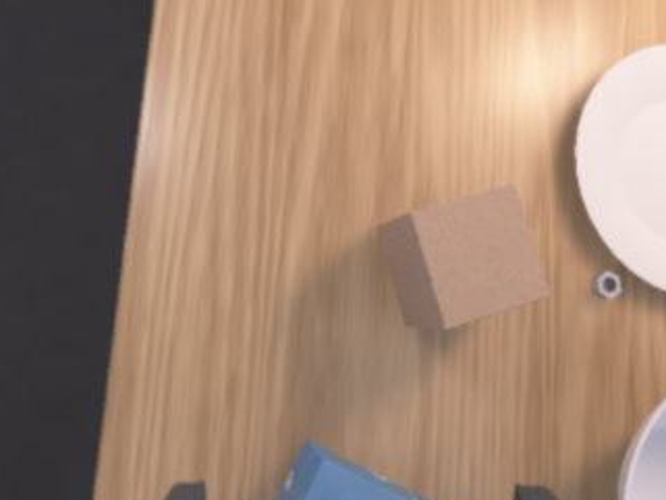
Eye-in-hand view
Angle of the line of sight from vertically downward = 13 deg
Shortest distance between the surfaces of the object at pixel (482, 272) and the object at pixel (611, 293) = 8.5 centimetres
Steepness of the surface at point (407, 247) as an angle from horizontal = 90 deg
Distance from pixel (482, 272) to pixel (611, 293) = 15.9 centimetres
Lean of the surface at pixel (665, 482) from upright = 90 deg
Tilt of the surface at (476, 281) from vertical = 90 deg
